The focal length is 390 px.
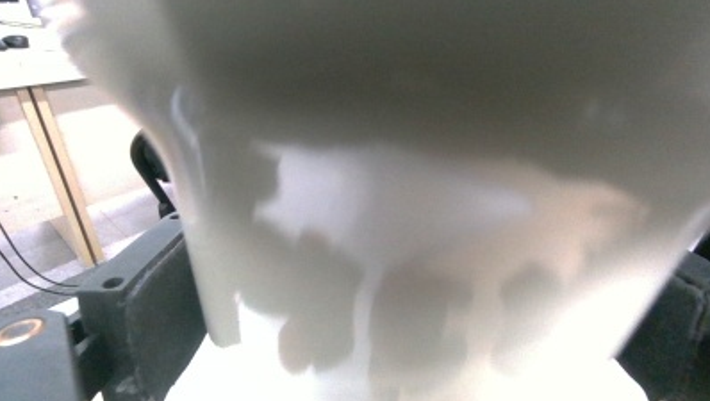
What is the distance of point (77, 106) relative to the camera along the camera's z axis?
47.65 inches

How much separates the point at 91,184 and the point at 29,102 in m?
0.33

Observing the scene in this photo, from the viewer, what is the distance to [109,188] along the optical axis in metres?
1.39

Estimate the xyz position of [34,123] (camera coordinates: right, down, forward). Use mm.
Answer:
(-971, -233, 1148)

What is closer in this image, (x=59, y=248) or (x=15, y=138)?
(x=15, y=138)

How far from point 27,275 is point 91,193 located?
36.9 centimetres

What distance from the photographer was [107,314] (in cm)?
6.4

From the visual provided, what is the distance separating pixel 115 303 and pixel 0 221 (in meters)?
1.57

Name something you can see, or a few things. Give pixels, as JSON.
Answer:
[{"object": "tumbler", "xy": [434, 205]}]

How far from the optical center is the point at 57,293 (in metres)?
1.32

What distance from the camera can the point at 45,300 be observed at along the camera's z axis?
4.241 ft

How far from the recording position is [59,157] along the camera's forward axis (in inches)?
48.43

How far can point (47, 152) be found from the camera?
120.3 centimetres

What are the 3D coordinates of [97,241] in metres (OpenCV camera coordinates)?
(-0.966, 0.153, 1.430)

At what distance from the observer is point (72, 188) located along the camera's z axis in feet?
4.24
